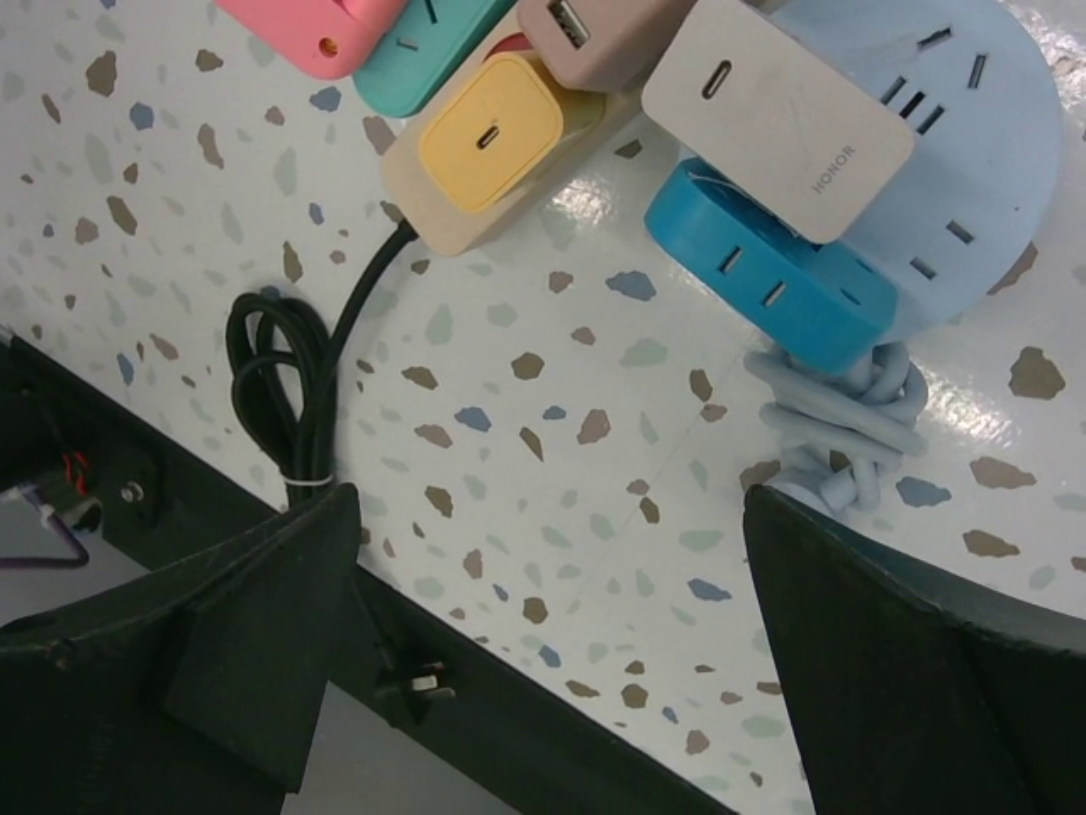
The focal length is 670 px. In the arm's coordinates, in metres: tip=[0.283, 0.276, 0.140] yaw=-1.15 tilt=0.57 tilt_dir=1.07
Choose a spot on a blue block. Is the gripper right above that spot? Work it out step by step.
Blue block: pixel (764, 272)
Spot straight below the gripper: (676, 332)
Offset right in the image ≈ 0.037 m
Offset up in the image ≈ 0.046 m
Image right, in the arm's axes = (cos(yaw), sin(yaw)) = (cos(-1.15), sin(-1.15)) = (0.408, -0.913)
Image up, in the arm's axes = (-sin(yaw), cos(yaw)) = (0.913, 0.408)
Move = offset right × image right + offset up × image up = 0.037 × (0.408, -0.913) + 0.046 × (0.913, 0.408) = (0.057, -0.015) m
New position = tip + move = (0.283, 0.276) + (0.057, -0.015) = (0.340, 0.261) m
Distance to move = √(0.057² + (-0.015)²) = 0.059 m
Lined up (within 0.02 m)? 0.059 ≥ 0.02, so no
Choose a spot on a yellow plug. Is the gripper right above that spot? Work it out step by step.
Yellow plug: pixel (492, 133)
Spot straight below the gripper: (676, 332)
Offset right in the image ≈ -0.039 m
Offset up in the image ≈ 0.074 m
Image right, in the arm's axes = (cos(yaw), sin(yaw)) = (cos(-1.15), sin(-1.15)) = (0.408, -0.913)
Image up, in the arm's axes = (-sin(yaw), cos(yaw)) = (0.913, 0.408)
Move = offset right × image right + offset up × image up = -0.039 × (0.408, -0.913) + 0.074 × (0.913, 0.408) = (0.052, 0.066) m
New position = tip + move = (0.283, 0.276) + (0.052, 0.066) = (0.335, 0.342) m
Distance to move = √(0.052² + 0.066²) = 0.084 m
Lined up (within 0.02 m)? 0.084 ≥ 0.02, so no
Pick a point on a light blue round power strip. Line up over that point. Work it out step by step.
Light blue round power strip: pixel (968, 119)
Spot straight below the gripper: (676, 332)
Offset right in the image ≈ 0.079 m
Offset up in the image ≈ 0.078 m
Image right, in the arm's axes = (cos(yaw), sin(yaw)) = (cos(-1.15), sin(-1.15)) = (0.408, -0.913)
Image up, in the arm's axes = (-sin(yaw), cos(yaw)) = (0.913, 0.408)
Move = offset right × image right + offset up × image up = 0.079 × (0.408, -0.913) + 0.078 × (0.913, 0.408) = (0.103, -0.040) m
New position = tip + move = (0.283, 0.276) + (0.103, -0.040) = (0.386, 0.236) m
Distance to move = √(0.103² + (-0.040)²) = 0.110 m
Lined up to begin with (within 0.02 m)? 0.110 ≥ 0.02, so no
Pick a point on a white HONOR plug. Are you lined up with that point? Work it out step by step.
White HONOR plug: pixel (781, 111)
Spot straight below the gripper: (676, 332)
Offset right in the image ≈ 0.036 m
Offset up in the image ≈ 0.079 m
Image right, in the arm's axes = (cos(yaw), sin(yaw)) = (cos(-1.15), sin(-1.15)) = (0.408, -0.913)
Image up, in the arm's axes = (-sin(yaw), cos(yaw)) = (0.913, 0.408)
Move = offset right × image right + offset up × image up = 0.036 × (0.408, -0.913) + 0.079 × (0.913, 0.408) = (0.087, -0.001) m
New position = tip + move = (0.283, 0.276) + (0.087, -0.001) = (0.370, 0.275) m
Distance to move = √(0.087² + (-0.001)²) = 0.087 m
Lined up (within 0.02 m)? 0.087 ≥ 0.02, so no
